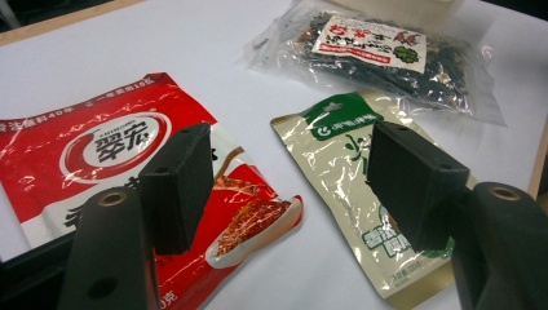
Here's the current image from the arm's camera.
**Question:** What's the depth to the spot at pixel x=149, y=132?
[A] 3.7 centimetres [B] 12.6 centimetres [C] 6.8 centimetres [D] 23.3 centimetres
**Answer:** D

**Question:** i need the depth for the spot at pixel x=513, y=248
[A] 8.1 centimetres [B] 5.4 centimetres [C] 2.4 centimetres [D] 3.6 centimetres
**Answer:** B

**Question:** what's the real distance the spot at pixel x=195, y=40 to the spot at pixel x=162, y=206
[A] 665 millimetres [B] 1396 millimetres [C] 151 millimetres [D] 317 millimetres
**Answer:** D

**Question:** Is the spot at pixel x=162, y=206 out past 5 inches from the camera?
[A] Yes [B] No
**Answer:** B

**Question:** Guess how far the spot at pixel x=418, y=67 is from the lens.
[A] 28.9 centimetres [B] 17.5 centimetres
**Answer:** A

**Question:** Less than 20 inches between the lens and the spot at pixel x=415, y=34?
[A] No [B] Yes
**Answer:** B

